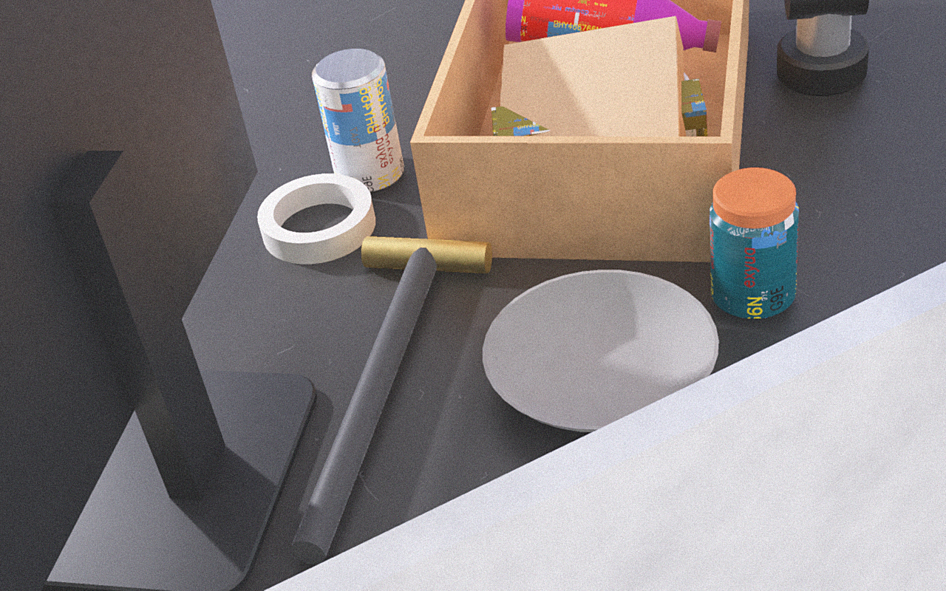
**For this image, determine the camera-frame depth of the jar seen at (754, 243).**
102.7 centimeters

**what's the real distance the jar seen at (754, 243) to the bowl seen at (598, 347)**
14.7 centimeters

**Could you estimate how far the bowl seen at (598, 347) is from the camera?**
107.5 centimeters

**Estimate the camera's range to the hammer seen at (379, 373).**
105.3 centimeters

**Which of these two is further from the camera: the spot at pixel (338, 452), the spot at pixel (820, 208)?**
The spot at pixel (820, 208)

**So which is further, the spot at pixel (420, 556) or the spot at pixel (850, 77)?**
The spot at pixel (850, 77)

